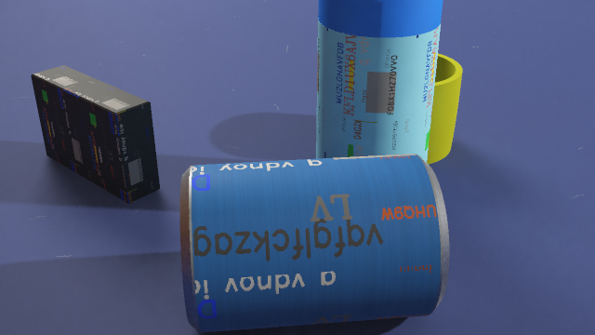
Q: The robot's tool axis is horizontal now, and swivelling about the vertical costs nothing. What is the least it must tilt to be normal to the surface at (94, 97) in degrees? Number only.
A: 89
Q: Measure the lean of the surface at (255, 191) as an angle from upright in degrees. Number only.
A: 70
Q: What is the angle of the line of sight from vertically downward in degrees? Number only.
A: 61
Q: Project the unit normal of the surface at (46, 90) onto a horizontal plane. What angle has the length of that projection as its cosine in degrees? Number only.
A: 0
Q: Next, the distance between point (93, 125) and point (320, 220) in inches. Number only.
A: 7
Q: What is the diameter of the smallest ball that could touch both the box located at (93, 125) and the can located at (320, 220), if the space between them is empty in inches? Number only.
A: 3
